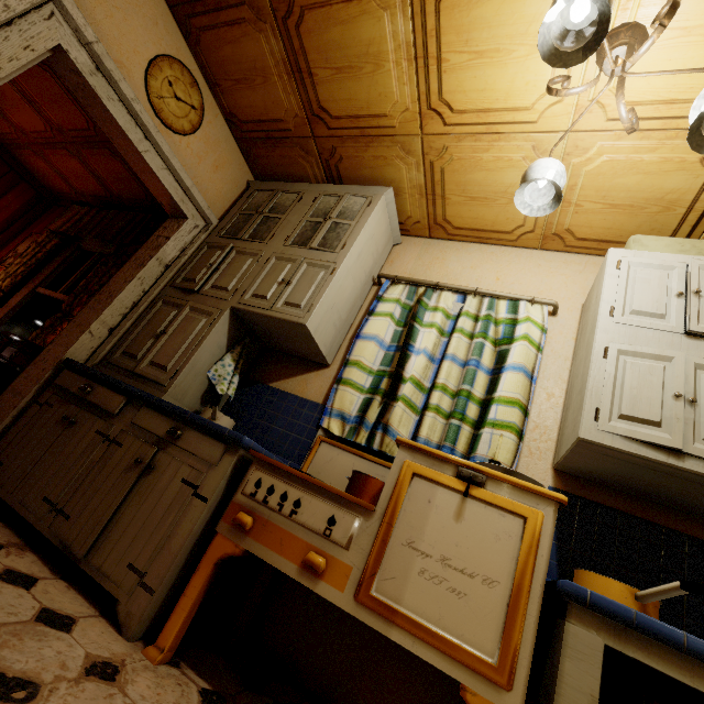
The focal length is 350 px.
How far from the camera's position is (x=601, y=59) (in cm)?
162

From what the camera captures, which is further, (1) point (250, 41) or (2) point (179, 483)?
(1) point (250, 41)

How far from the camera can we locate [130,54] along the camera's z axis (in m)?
2.15

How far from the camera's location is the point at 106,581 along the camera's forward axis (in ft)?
4.64

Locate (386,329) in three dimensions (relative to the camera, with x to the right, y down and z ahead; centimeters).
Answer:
(24, -16, 248)

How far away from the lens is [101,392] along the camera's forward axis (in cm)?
195

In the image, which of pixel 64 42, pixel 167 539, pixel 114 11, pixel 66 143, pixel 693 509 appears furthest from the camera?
pixel 66 143

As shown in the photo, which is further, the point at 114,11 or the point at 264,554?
the point at 114,11

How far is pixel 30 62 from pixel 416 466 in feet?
9.24

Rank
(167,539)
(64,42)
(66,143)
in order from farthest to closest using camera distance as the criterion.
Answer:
(66,143) → (64,42) → (167,539)

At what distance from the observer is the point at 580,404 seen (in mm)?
1570

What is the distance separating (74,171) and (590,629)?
6284mm

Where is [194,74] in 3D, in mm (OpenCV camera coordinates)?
(-1131, -1990, 2521)

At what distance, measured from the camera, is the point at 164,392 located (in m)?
2.08

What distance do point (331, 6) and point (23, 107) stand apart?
4016mm

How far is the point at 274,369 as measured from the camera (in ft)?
8.57

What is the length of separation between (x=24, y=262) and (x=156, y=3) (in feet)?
11.3

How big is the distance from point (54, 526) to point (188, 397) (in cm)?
86

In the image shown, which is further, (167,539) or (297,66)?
(297,66)

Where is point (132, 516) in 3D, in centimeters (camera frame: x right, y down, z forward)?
(-95, 71, 153)

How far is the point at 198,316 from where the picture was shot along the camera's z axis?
236 centimetres

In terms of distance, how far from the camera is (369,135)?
243cm

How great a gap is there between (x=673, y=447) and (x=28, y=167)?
740 cm
